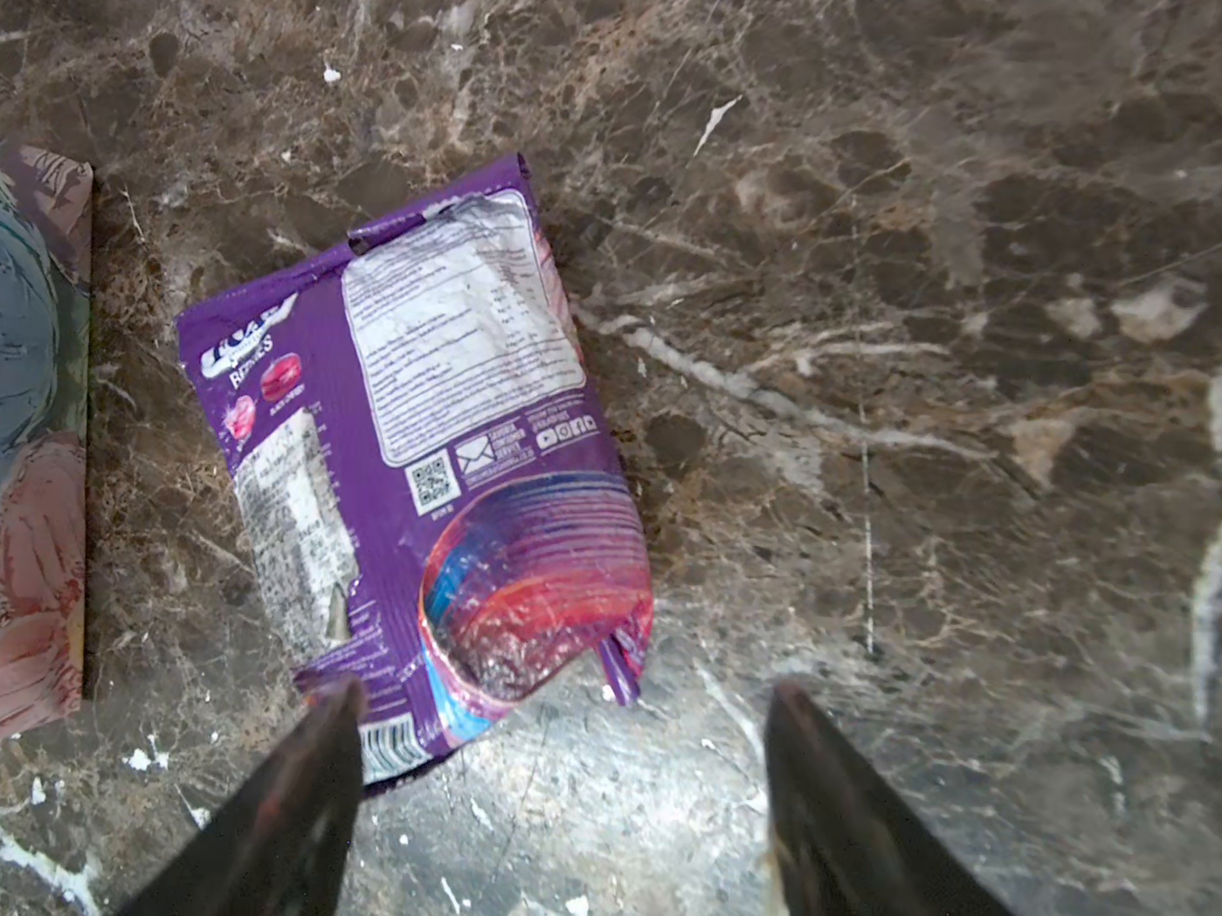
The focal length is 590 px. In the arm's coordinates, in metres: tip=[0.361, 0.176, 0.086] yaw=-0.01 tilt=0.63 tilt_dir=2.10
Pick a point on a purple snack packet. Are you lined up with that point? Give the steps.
Purple snack packet: at (391, 379)
Spot straight below the gripper: (620, 635)
Error right in the picture ≈ -0.058 m
Error up in the picture ≈ 0.056 m
Picture right, in the arm's axes = (cos(yaw), sin(yaw)) = (cos(-0.01), sin(-0.01)) = (1.000, -0.010)
Picture up, in the arm's axes = (-sin(yaw), cos(yaw)) = (0.010, 1.000)
Move = error right × picture right + error up × picture up = -0.058 × (1.000, -0.010) + 0.056 × (0.010, 1.000) = (-0.057, 0.057) m
Target = tip + move = (0.361, 0.176) + (-0.057, 0.057) = (0.304, 0.233) m
Length of the move = √((-0.057)² + 0.057²) = 0.081 m
Lined up (within 0.02 m)? 0.081 ≥ 0.02, so no
